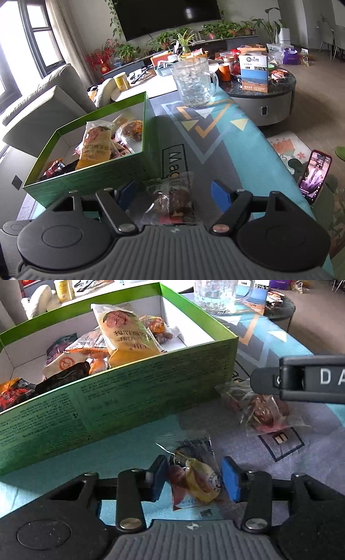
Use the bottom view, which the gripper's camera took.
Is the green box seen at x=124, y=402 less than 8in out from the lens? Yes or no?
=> yes
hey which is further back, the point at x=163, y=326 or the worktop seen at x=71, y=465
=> The point at x=163, y=326 sits farther back.
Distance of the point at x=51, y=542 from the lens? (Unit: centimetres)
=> 4.8cm or so.
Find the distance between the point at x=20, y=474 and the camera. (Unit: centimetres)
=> Looks like 16.2cm.
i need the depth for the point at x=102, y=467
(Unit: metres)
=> Maybe 0.167m.
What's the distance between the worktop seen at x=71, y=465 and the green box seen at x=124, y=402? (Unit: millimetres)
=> Roughly 73mm.
